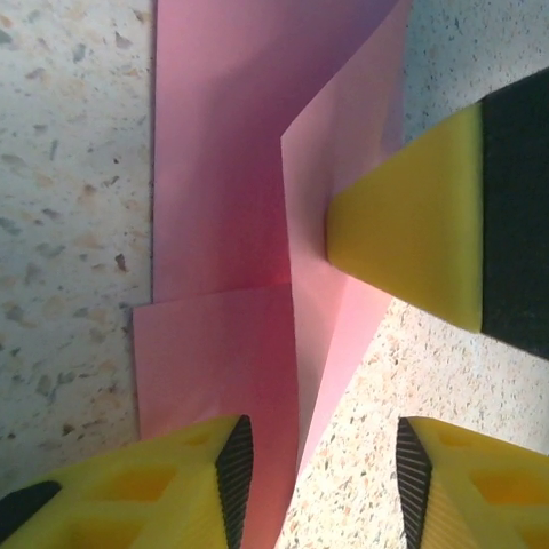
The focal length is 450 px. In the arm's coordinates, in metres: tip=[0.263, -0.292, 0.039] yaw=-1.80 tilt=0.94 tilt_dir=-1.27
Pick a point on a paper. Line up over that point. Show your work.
Paper: at (270, 120)
Going straight down, the gripper lands at: (238, 405)
Offset right in the picture ≈ 0.011 m
Offset up in the picture ≈ 0.072 m
Picture right, in the arm's axes = (cos(yaw), sin(yaw)) = (cos(-1.80), sin(-1.80)) = (-0.227, -0.974)
Picture up, in the arm's axes = (-sin(yaw), cos(yaw)) = (0.974, -0.227)
Move = offset right × picture right + offset up × picture up = 0.011 × (-0.227, -0.974) + 0.072 × (0.974, -0.227) = (0.068, -0.027) m
New position = tip + move = (0.263, -0.292) + (0.068, -0.027) = (0.331, -0.319) m
Distance to move = √(0.068² + (-0.027)²) = 0.073 m
Lined up to begin with (within 0.02 m)? 0.073 ≥ 0.02, so no
